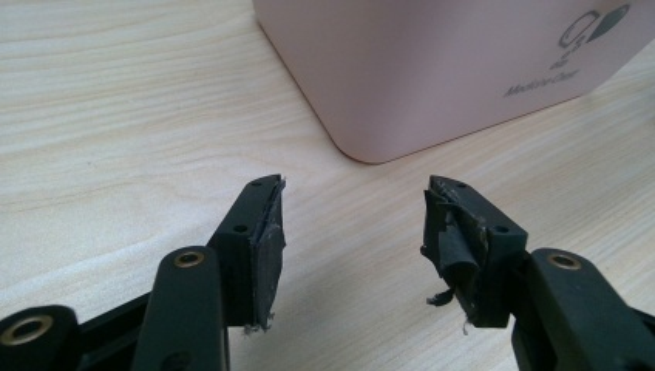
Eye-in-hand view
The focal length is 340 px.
Operator: Depth ordering question: the surface at x=617, y=153 in front of the surface at x=308, y=347 relative to the camera? Yes or no?
Robot: no
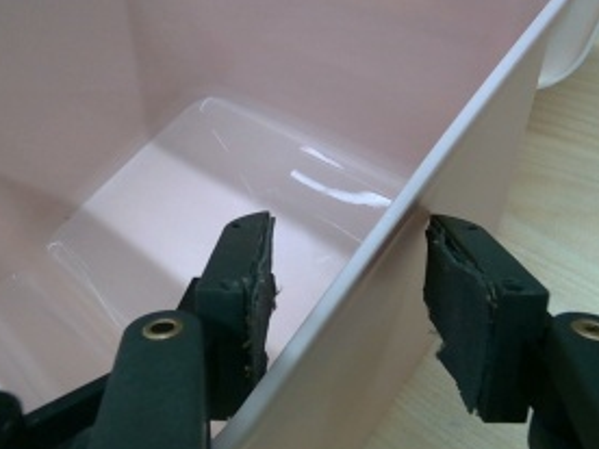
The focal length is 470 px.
Operator: Depth ordering question: the surface at x=482, y=278 in front of the surface at x=482, y=139 relative to the camera? Yes or no?
Robot: yes
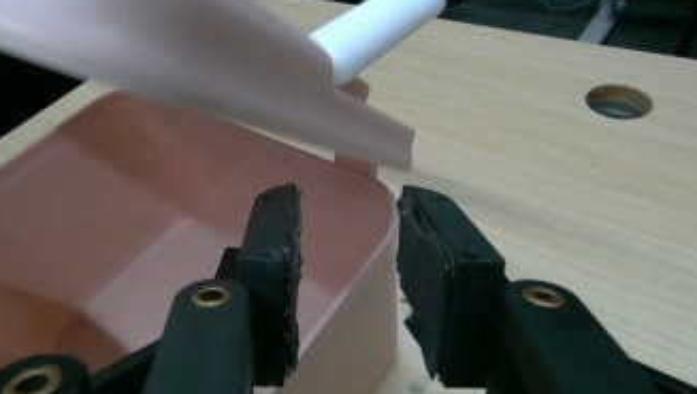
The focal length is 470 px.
Operator: Depth ordering question: the surface at x=282, y=9 in front of the surface at x=152, y=186 relative to the camera? Yes or no?
Robot: no
